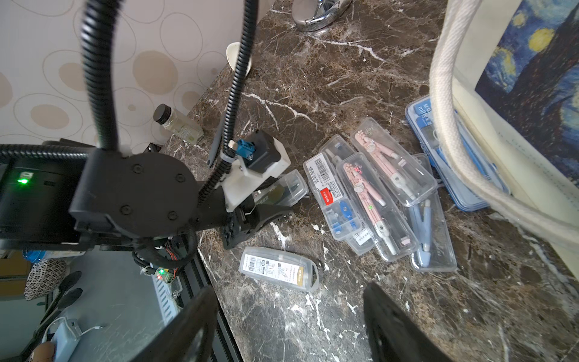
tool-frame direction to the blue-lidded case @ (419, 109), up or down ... up
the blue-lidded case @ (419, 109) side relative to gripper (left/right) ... right
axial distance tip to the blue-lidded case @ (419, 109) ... 9.5 in
